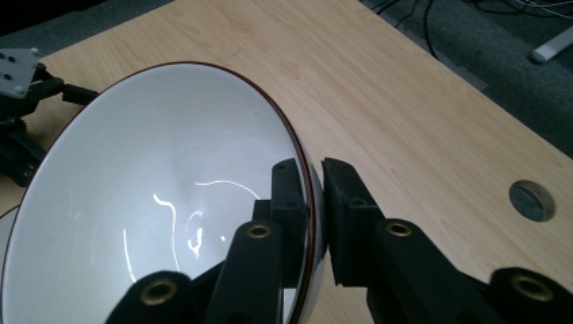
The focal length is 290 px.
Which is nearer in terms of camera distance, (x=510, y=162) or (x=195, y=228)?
(x=195, y=228)

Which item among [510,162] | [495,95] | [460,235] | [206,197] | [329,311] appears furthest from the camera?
[495,95]

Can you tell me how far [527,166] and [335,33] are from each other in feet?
0.992

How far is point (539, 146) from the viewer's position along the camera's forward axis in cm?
35.4

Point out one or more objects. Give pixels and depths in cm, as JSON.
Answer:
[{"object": "bowl", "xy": [162, 203], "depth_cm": 17.7}, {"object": "round grey grommet", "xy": [531, 200], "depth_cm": 33.5}]

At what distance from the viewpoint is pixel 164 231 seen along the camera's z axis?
0.582 ft

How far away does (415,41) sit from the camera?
50.18 inches

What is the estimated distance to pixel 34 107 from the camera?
32.6 centimetres

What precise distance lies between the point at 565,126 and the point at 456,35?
55.8 centimetres

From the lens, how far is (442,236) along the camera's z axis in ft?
1.005

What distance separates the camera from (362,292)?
0.282 meters

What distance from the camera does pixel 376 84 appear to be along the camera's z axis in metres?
0.393

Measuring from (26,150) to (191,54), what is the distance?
0.223 metres

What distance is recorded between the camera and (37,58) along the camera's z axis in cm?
29.9

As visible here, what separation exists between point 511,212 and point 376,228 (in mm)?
338

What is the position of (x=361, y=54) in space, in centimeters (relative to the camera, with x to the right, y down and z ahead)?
(10.7, -15.2, 41.6)

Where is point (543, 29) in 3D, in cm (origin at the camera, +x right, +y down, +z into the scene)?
(117.0, -60.3, 132.6)

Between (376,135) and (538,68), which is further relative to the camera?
(538,68)
